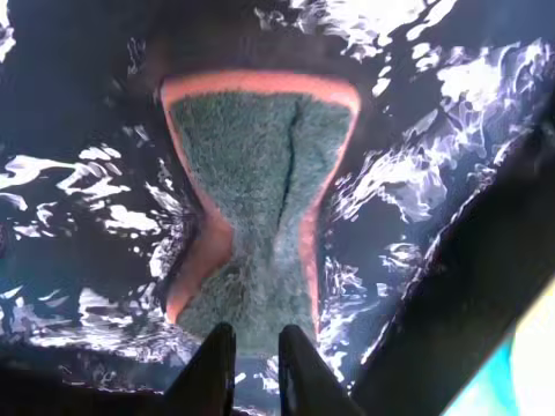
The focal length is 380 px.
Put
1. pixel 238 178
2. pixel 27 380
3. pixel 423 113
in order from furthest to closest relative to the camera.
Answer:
1. pixel 27 380
2. pixel 423 113
3. pixel 238 178

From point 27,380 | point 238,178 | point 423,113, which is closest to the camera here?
point 238,178

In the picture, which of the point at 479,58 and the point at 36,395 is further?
the point at 36,395

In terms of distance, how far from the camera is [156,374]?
15.4 cm

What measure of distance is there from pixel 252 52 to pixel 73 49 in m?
0.051

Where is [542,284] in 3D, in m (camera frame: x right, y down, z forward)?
(0.077, 0.022, 0.112)

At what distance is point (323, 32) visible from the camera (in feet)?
0.352

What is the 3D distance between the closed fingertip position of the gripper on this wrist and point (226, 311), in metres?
0.022

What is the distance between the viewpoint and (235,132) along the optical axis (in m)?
0.094

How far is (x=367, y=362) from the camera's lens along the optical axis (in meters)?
0.163

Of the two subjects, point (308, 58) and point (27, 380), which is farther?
point (27, 380)

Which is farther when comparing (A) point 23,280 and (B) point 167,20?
(A) point 23,280

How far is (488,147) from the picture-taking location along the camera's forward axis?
129mm

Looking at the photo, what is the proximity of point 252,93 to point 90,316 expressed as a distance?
10.6 centimetres

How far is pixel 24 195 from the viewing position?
0.117m

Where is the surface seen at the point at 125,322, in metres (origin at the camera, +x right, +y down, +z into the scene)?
(-0.059, 0.044, 0.141)

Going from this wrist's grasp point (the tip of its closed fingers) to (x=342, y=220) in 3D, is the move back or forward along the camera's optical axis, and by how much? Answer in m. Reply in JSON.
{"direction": "forward", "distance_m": 0.039}

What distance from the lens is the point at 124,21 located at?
10.1 centimetres

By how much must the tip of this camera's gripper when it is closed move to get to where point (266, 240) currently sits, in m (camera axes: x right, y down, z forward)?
(0.003, -0.024, 0.014)

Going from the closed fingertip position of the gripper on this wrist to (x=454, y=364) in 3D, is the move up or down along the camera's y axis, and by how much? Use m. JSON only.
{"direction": "down", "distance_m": 0.020}

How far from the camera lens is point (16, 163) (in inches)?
4.42

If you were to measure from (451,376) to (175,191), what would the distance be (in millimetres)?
113

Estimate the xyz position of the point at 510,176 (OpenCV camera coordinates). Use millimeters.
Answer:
(78, -11, 130)

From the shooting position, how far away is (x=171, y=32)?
0.103 m

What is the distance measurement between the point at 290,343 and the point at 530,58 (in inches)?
4.43

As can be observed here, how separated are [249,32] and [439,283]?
111 mm

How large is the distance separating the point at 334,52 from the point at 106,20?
2.53 inches
